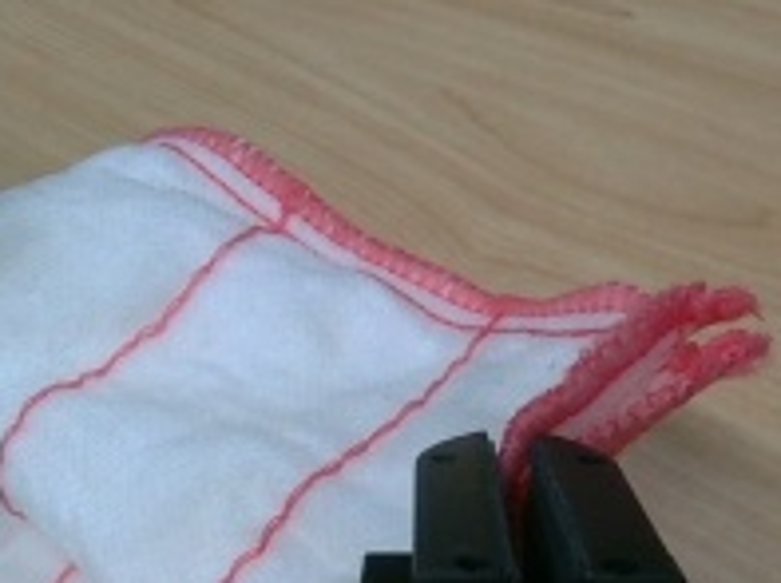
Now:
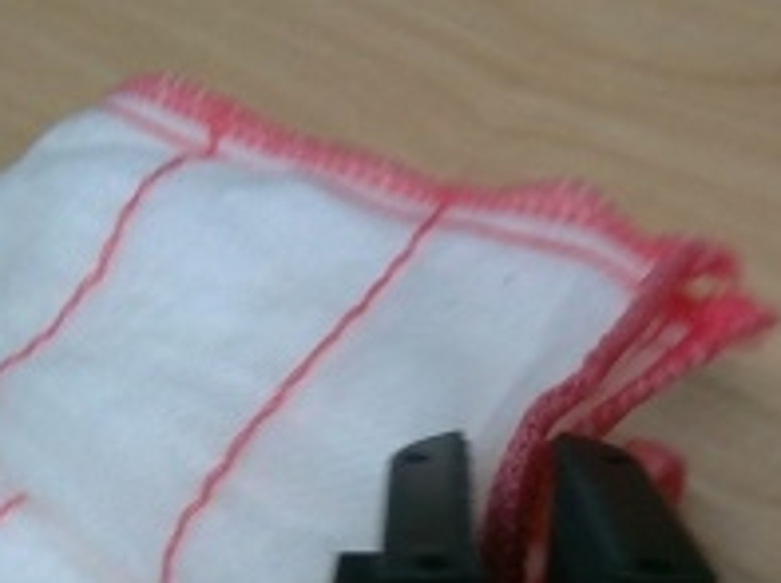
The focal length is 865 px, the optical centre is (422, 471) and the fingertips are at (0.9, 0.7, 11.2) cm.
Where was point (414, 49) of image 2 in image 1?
[409, 170]
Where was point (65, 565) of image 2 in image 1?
out of view
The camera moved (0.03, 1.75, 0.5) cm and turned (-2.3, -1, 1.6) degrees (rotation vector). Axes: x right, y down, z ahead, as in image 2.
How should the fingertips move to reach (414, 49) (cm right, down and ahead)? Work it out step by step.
Same point in image 1: (409, 170)
Lens distortion: small
Corrected for the turn = (409, 170) rotated by (2.3, 1, -1.6) degrees = (415, 131)
Parallax in y = 131 − 49 = 82 px
Pixels from centre = 131 − 471 = -340 px
Depth = (focal length × move down − pixels from centre × move ahead) / parallax = (865 × 1.75 − (-340) × 0.5) / 82 = (1513.75 − (-170)) / 82 = 1683.75 / 82 = 20.5 cm
Right of the camera = (x − centre x) × depth / focal length = (414 − 422) × 20.5 / 865 = -0.2 cm
Down from the camera = (y − centre y) × depth / focal length = (49 − 471) × 20.5 / 865 = -10.0 cm
Offset = (right, down, depth) − fingertips = (-0.2, -10.0, 20.5) − (0.9, 0.7, 11.2) = (-1.1, -10.7, 9.3) cm
Would closing now pinch that exact spot? no
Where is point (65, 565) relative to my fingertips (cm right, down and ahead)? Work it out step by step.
Same point in image 1: out of view, so can't triangulate
Estimated depth ≈ 12.8 cm
Right of the camera = (x − centre x) × depth / focal length = (65 − 422) × 12.8 / 865 = -5.3 cm
Down from the camera = (y − centre y) × depth / focal length = (565 − 471) × 12.8 / 865 = 1.4 cm
Offset = (right, down, depth) − fingertips = (-5.3, 1.4, 12.8) − (0.9, 0.7, 11.2) = (-6.2, 0.7, 1.6) cm
Would closing now pinch that exact spot? no
